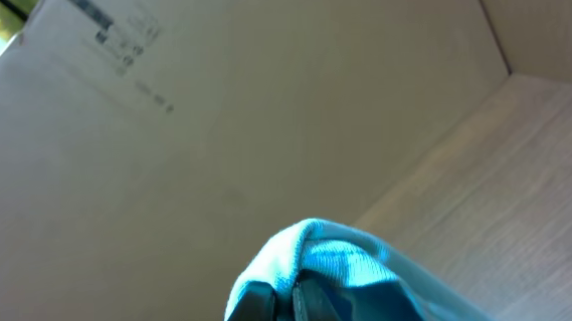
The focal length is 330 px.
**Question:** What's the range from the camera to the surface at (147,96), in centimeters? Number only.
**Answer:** 58.1

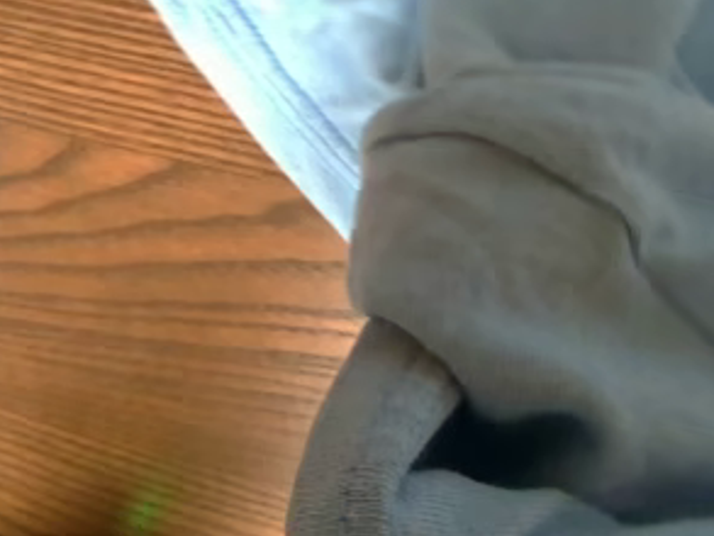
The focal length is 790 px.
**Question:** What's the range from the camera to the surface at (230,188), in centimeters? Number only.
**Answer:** 22.9

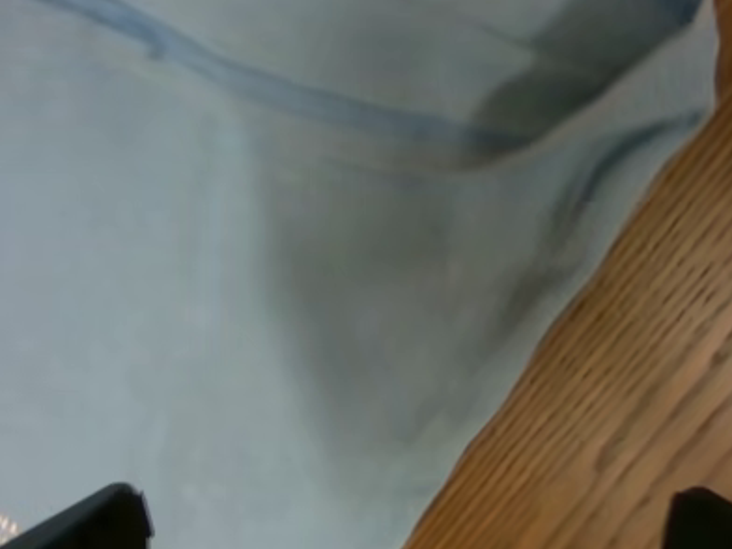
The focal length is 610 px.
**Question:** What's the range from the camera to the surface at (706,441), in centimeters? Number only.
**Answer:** 16.9

